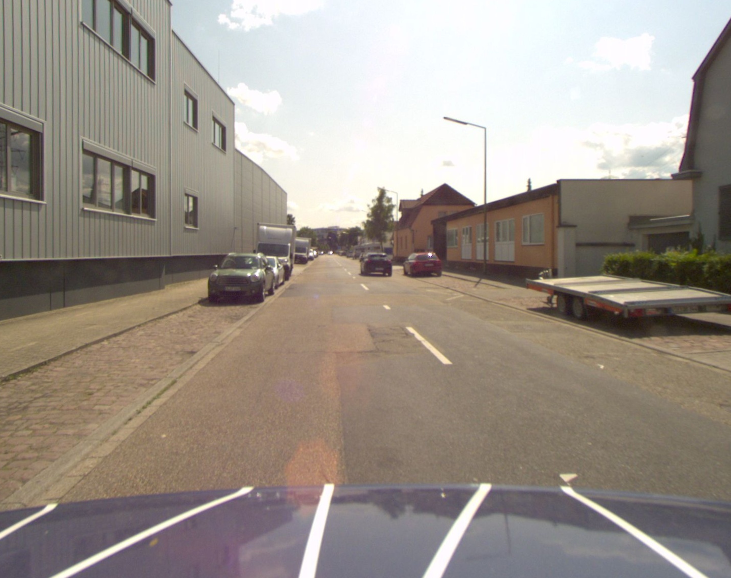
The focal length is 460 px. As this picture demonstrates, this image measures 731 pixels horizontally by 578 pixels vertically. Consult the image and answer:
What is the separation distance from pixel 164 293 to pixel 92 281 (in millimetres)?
4722

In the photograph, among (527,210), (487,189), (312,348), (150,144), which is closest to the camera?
(312,348)

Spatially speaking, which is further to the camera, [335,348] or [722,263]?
[722,263]

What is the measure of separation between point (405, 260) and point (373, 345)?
43888 millimetres

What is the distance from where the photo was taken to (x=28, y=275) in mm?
9679

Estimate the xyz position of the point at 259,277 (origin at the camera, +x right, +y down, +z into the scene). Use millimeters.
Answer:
(-3426, -390, 14445)

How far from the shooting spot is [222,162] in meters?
25.8

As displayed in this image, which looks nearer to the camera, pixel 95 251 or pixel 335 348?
pixel 335 348

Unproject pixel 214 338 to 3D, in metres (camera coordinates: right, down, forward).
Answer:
(-3.10, 0.99, 9.20)

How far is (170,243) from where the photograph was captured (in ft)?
55.5

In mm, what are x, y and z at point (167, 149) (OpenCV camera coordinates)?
(-7463, -5190, 16383)

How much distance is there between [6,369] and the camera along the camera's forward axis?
20.0 ft

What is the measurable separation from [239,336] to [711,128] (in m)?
15.8

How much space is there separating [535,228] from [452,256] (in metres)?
13.5

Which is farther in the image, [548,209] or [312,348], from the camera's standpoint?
[548,209]

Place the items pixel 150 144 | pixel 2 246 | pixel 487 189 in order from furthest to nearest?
pixel 487 189, pixel 150 144, pixel 2 246

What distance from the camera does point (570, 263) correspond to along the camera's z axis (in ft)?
60.7

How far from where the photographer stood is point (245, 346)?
27.8ft

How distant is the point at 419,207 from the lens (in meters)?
54.3

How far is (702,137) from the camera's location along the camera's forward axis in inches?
607

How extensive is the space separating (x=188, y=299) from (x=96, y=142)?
221 inches

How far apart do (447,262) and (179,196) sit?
22.0 m

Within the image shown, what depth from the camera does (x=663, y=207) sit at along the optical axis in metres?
19.0
